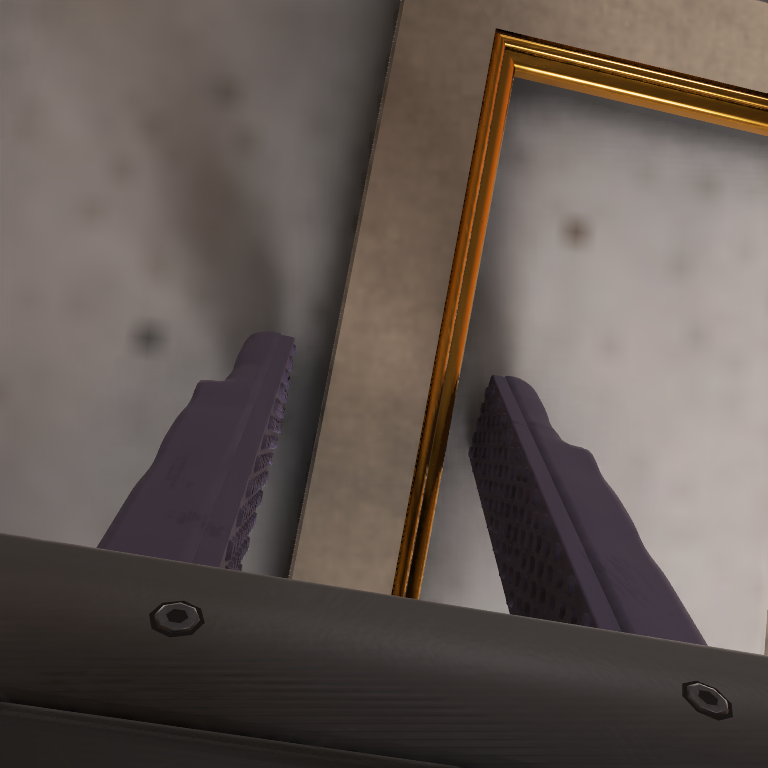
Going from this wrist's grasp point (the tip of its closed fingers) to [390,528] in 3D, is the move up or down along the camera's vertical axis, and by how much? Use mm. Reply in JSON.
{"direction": "down", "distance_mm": 31}

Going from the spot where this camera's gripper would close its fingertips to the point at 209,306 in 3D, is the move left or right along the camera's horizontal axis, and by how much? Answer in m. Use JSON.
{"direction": "left", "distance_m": 0.045}

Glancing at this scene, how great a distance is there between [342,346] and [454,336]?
0.028m

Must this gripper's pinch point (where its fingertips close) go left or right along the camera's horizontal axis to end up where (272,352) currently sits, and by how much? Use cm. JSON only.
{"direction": "left", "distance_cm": 2.5}

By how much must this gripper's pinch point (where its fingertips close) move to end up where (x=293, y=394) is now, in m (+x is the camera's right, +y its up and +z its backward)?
(-0.023, 0.001, -0.003)

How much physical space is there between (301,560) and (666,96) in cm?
14.9

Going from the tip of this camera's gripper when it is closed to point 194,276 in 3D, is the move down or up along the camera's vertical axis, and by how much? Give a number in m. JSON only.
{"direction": "up", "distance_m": 0.031}

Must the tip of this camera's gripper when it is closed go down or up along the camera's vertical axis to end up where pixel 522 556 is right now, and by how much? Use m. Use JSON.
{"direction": "down", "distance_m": 0.027}

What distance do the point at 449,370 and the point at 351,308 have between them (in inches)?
1.12

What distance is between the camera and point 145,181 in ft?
0.616

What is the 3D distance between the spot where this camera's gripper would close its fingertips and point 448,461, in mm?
24

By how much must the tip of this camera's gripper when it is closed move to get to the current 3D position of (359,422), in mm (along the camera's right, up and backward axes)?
(-6, -5, 10)

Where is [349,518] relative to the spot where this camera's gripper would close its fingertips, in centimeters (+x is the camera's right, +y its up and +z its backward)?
(-0.8, -2.8, 1.1)

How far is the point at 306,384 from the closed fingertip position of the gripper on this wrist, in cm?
2.1

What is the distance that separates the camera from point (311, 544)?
0.173 metres

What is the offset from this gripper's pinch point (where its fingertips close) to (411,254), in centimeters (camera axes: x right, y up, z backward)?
(0.6, 3.5, 0.6)

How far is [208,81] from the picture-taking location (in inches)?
7.51

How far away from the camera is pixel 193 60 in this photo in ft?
0.626

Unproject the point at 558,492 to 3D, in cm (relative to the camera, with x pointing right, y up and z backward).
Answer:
(3.1, -1.9, -13.0)

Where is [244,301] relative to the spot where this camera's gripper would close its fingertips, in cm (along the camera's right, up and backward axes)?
(-3.6, 2.5, -0.3)
